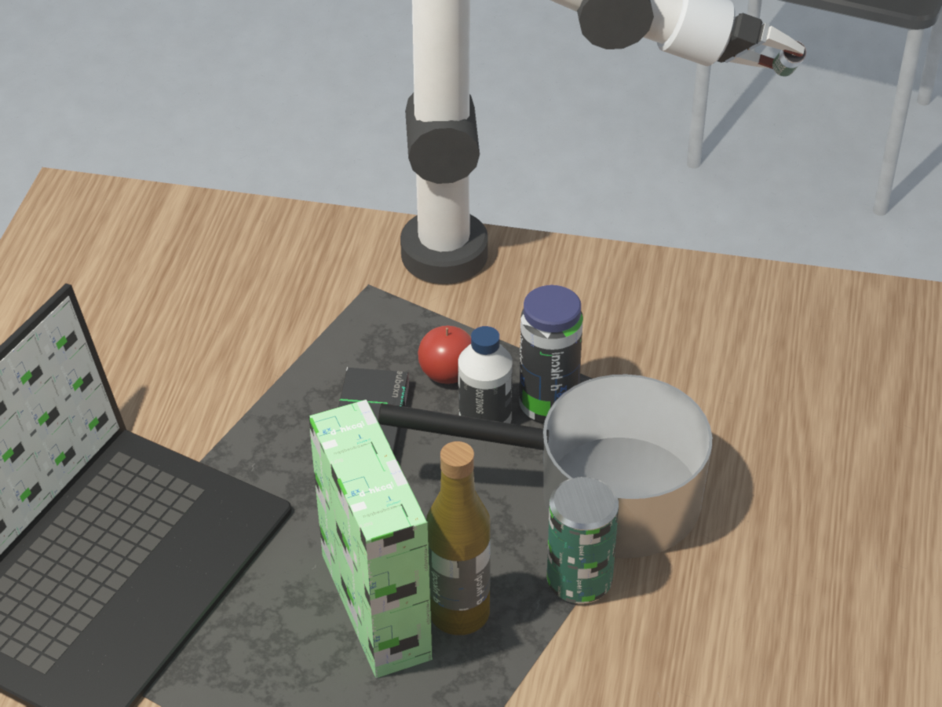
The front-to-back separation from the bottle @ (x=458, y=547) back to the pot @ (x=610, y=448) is 0.26 m.
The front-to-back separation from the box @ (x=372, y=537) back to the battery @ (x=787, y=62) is 0.38 m.
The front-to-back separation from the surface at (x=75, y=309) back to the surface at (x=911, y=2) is 1.40 m.
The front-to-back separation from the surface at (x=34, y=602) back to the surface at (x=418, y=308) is 0.31 m.
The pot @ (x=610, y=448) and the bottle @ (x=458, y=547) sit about 0.32 m from each other.
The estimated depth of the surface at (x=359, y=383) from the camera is 1.98 m.
